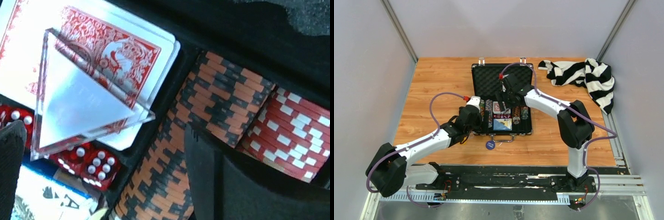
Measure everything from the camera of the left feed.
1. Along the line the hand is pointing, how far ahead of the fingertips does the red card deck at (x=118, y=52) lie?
Around 3.9 cm forward.
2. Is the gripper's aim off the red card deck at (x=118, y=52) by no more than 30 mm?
yes
